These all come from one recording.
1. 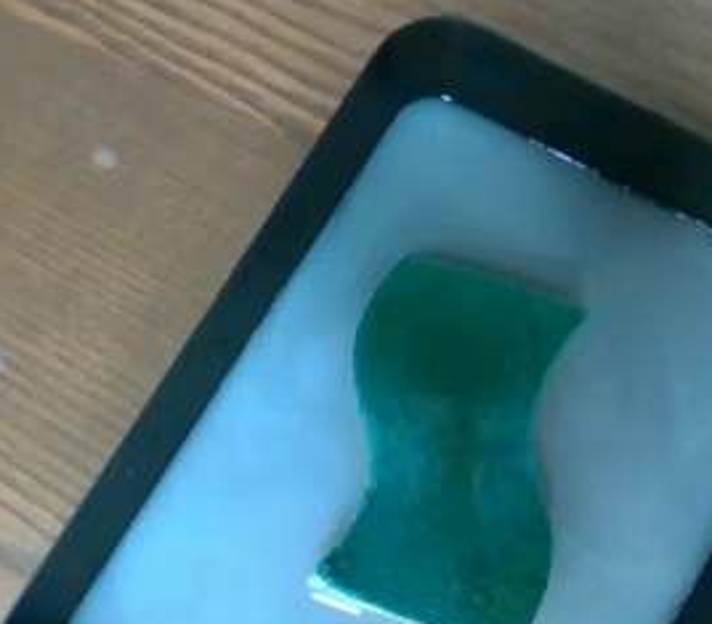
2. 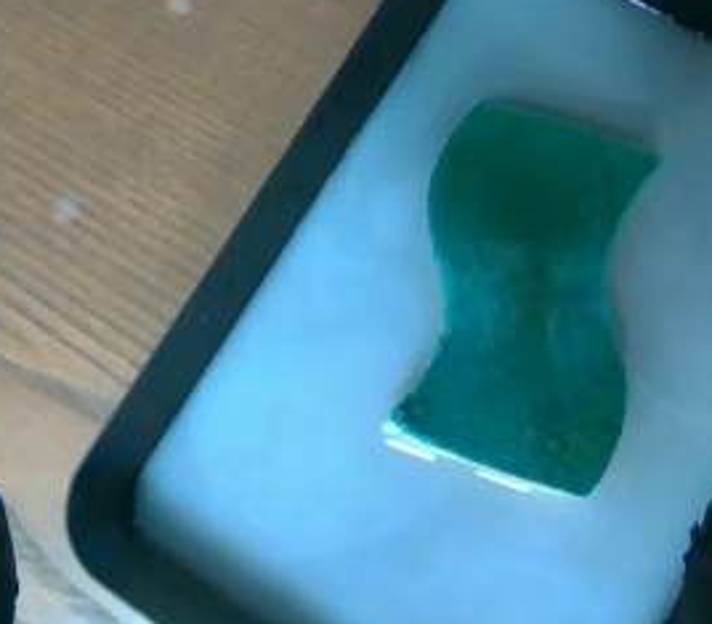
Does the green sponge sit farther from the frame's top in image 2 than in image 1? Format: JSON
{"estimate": "no"}
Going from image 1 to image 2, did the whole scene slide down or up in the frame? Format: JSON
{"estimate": "up"}
